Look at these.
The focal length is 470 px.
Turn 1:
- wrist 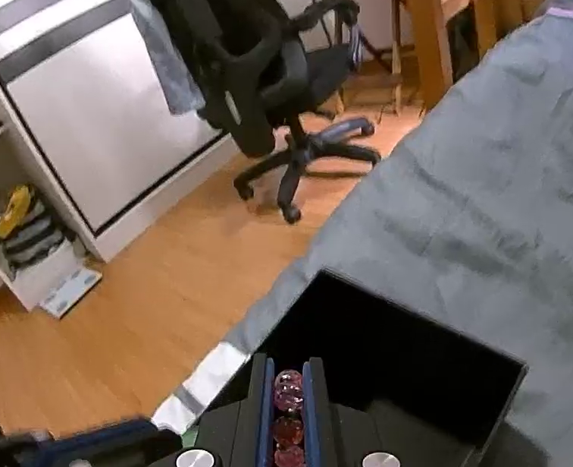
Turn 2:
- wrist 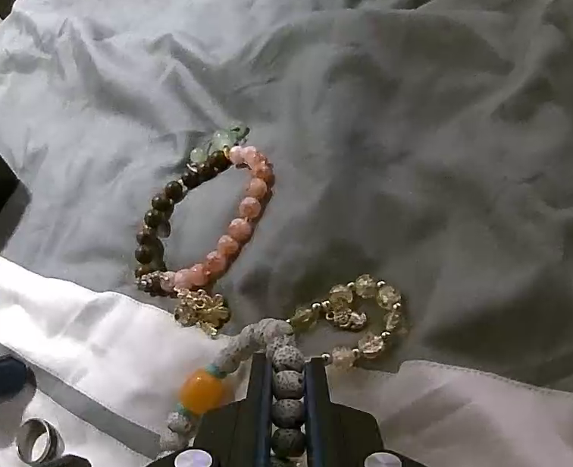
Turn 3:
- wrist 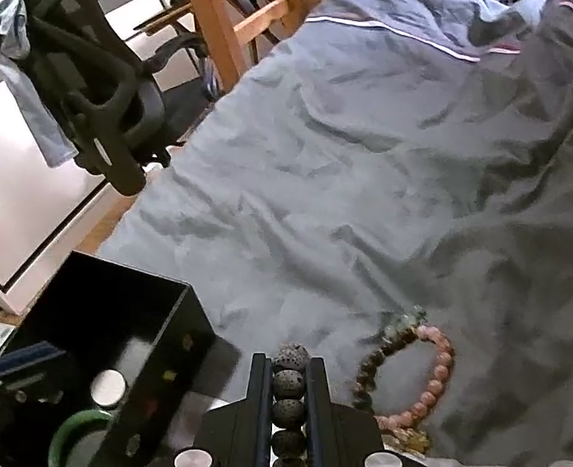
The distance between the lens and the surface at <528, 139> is 0.34 metres.
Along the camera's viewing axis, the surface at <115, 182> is 1.56 metres out.
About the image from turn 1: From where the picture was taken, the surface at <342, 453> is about 0.08 metres away.
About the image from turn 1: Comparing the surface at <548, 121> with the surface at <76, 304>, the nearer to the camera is the surface at <548, 121>.
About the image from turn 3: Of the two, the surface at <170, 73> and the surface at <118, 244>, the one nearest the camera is the surface at <118, 244>.
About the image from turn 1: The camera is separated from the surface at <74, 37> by 1.71 metres.
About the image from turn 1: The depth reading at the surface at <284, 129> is 2.04 metres.
